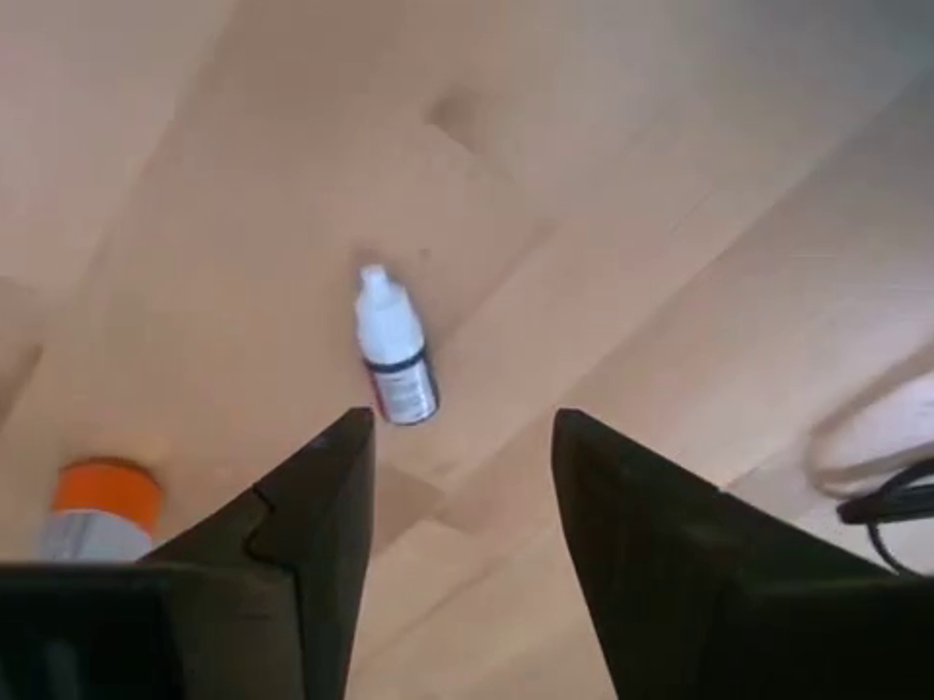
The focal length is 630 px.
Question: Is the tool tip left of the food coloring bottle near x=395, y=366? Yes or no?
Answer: no

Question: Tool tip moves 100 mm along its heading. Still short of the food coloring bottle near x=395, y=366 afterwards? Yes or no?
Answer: no

